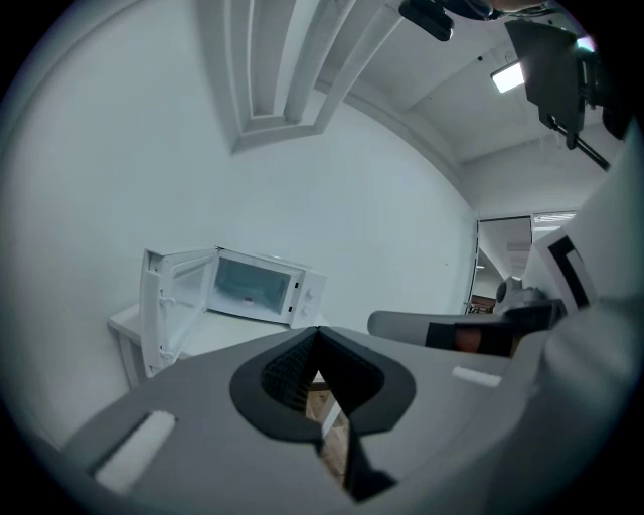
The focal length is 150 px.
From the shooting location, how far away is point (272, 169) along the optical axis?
875 millimetres

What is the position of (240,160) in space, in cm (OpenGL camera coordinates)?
(-50.7, 60.4, -80.7)

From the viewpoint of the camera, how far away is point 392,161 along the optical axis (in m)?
1.21

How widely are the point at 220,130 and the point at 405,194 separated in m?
1.46

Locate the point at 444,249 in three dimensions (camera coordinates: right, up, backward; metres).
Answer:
(1.442, 0.068, -1.506)

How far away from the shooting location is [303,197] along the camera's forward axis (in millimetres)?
948

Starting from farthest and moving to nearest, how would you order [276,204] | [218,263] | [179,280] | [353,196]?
[353,196]
[276,204]
[218,263]
[179,280]

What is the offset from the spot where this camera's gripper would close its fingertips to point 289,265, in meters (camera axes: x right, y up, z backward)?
(-0.131, 0.018, -0.467)

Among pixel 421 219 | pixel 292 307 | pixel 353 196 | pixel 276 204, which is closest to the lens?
pixel 292 307

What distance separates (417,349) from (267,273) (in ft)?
2.62

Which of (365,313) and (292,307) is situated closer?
(292,307)

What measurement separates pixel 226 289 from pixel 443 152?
301.7 cm

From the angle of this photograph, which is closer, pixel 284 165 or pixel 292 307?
pixel 292 307

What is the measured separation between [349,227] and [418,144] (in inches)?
61.48

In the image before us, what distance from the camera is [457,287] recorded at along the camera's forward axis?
5.498ft

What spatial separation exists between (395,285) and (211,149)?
1.58 meters

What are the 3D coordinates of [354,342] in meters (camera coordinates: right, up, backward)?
(0.020, -0.052, -0.083)

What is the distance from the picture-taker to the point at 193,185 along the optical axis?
54.9 cm

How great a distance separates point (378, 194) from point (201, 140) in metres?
1.20

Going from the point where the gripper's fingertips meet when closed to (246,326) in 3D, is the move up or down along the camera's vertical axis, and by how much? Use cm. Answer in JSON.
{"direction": "down", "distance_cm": 20.4}

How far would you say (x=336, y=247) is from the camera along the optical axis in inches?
40.64

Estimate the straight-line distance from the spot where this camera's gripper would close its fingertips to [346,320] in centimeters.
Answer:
107.9

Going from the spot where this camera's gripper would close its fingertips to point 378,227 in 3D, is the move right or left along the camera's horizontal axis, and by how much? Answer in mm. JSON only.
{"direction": "right", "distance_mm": 446}

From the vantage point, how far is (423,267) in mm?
1365

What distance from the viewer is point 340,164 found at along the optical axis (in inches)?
40.47

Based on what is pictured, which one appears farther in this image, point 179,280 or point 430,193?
point 430,193

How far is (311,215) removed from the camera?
0.97 meters
